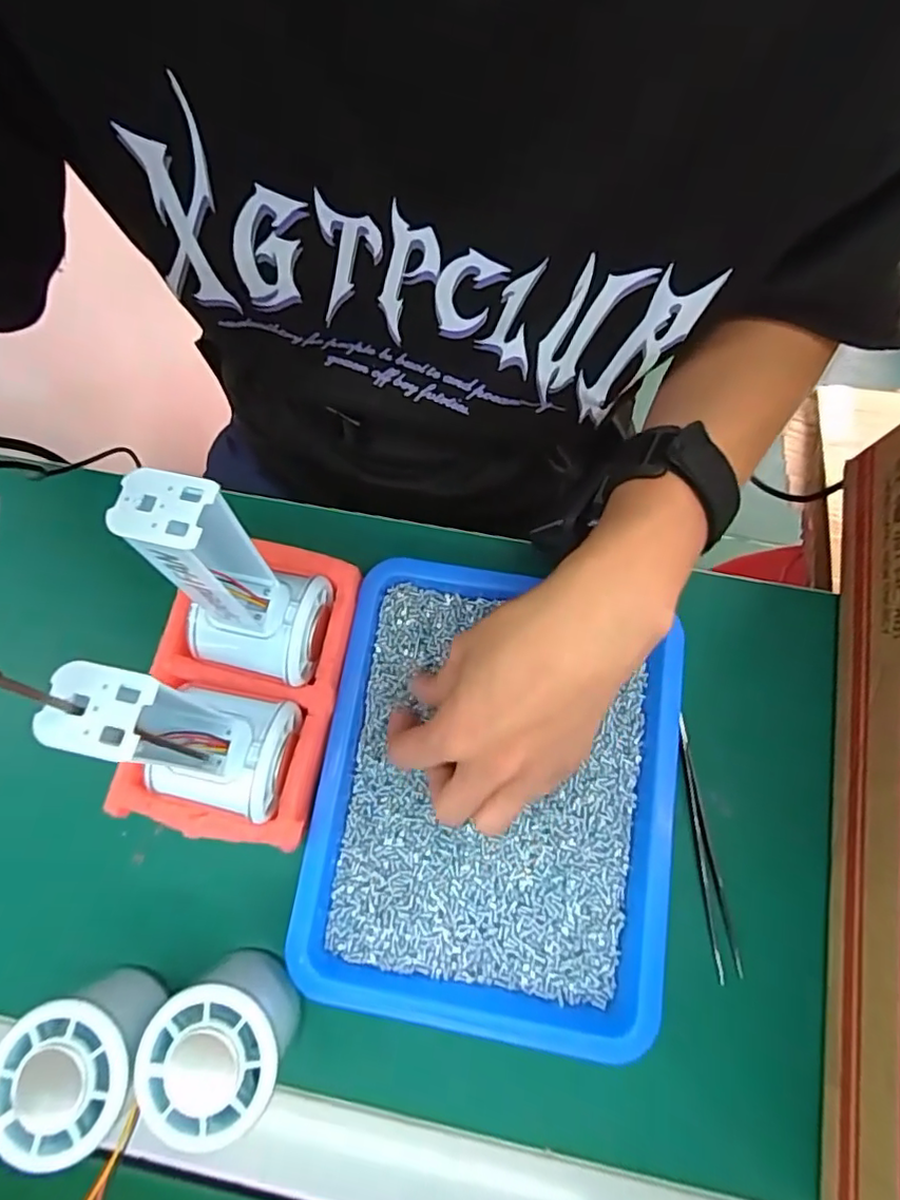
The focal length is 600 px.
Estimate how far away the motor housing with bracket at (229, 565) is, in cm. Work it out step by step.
Edges: (118, 493), (316, 664)
Real size ~ 10.9 cm
Apparent size = sqrt((316 - 118)**2 + (664 - 493)**2) = 262 px
Distance = focal length * real size / apparent size = 600 * 10.9 / 262 = 25.0 cm
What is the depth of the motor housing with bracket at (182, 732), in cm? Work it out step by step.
Edges: (34, 713), (280, 788)
Real size ~ 10.1 cm
Apparent size = sqrt((280 - 34)**2 + (788 - 713)**2) = 257 px
Distance = focal length * real size / apparent size = 600 * 10.1 / 257 = 23.6 cm
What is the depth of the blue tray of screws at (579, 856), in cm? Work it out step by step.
Edges: (529, 580), (435, 1029)
Real size ~ 23.5 cm
Apparent size = sqrt((529 - 435)**2 + (1029 - 580)**2) = 459 px
Distance = focal length * real size / apparent size = 600 * 23.5 / 459 = 30.7 cm
